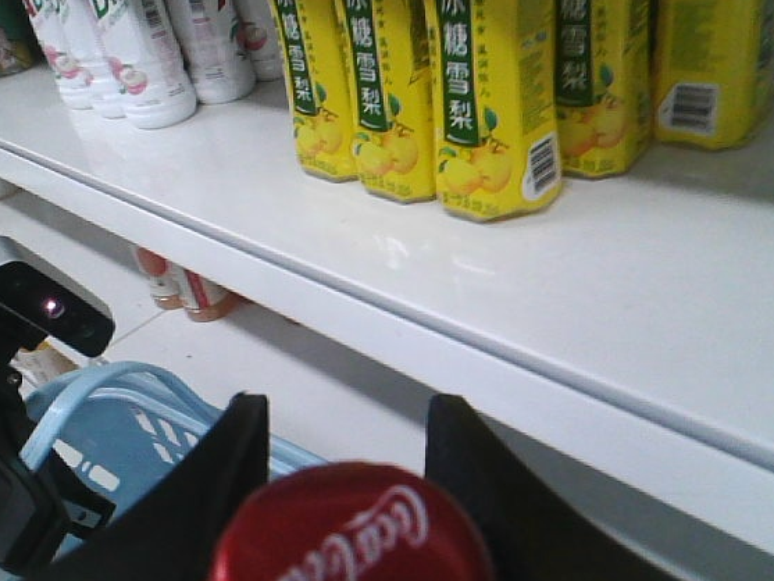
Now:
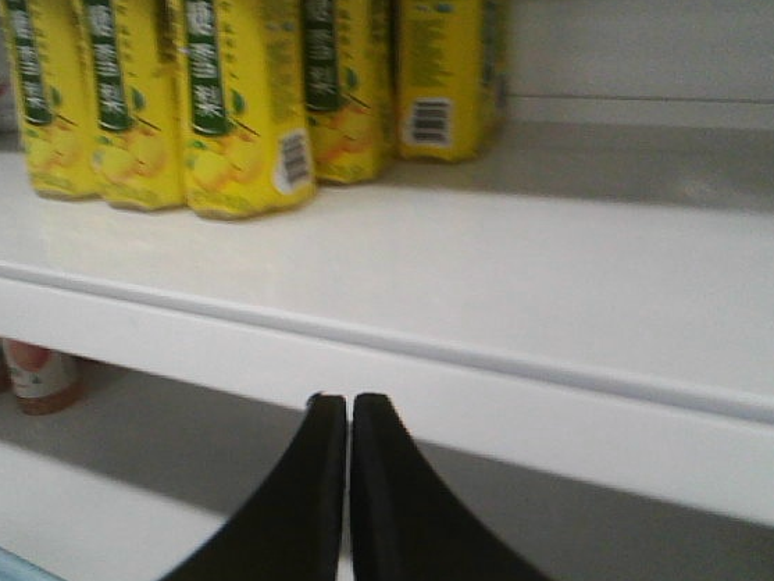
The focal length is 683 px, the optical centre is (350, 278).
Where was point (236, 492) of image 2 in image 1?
hidden
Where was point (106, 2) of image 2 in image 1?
[368, 15]
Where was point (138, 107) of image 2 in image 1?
[394, 111]
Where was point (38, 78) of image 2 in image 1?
[305, 74]
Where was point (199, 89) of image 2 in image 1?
[452, 103]
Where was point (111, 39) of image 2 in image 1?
[372, 49]
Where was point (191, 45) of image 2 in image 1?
[447, 62]
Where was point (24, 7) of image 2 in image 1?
[293, 12]
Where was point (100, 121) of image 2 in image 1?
[360, 120]
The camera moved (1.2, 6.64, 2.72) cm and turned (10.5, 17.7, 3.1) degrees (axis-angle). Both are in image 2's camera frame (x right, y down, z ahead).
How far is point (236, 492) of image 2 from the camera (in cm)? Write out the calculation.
In image 1: hidden, so can't triangulate
Depth ≈ 62.0 cm
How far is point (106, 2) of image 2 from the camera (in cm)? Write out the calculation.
In image 1: (368, 15)
Lens distortion: small
With the camera's turn undone = (368, 15) rotated by (-10.5, -17.7, -3.1) degrees = (145, 149)
Shift in y = 149 - 2 = 147 px
Pixels from centre = 149 - 278 = -129 px
Depth = (focal length × move down - pixels from centre × move ahead) / shift = (683 × 6.64 - (-129) × 2.72) / 147 = (4535.12 - (-350.88)) / 147 = 4886 / 147 = 33.2 cm
